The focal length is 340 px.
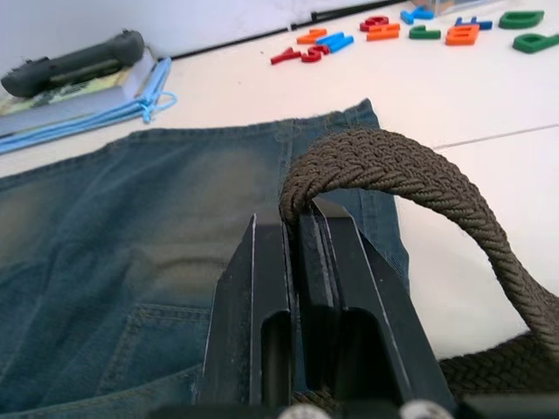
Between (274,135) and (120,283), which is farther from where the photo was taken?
(274,135)

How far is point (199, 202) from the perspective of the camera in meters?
0.29

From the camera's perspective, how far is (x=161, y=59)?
0.62 meters

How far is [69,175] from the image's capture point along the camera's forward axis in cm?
38.6

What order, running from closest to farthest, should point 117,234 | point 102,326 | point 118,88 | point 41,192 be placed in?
point 102,326, point 117,234, point 41,192, point 118,88

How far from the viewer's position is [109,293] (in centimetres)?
23.4

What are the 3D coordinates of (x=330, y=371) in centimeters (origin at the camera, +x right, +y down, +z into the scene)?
(1.0, 3.2, 6.7)

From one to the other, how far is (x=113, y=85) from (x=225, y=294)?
0.51m

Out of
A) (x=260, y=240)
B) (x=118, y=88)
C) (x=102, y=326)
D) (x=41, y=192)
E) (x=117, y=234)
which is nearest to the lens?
(x=260, y=240)

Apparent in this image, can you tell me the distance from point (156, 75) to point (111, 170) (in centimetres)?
26.5

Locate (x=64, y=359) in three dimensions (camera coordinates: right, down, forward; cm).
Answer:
(-13.0, 9.3, 20.6)

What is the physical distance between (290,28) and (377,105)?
326 millimetres

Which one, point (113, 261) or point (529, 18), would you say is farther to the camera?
point (529, 18)

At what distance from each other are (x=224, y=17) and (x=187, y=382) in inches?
22.62

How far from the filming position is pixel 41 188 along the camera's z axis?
380 mm

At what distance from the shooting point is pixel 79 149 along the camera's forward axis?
443 mm

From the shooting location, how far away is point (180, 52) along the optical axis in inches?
24.09

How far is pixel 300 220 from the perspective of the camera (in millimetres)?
77

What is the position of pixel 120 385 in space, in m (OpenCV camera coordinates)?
(-0.087, 0.099, 0.188)

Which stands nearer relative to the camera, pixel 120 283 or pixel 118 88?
pixel 120 283

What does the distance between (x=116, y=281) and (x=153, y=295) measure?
35mm

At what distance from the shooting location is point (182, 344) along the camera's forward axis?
19.8 cm

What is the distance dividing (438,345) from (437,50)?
361 millimetres
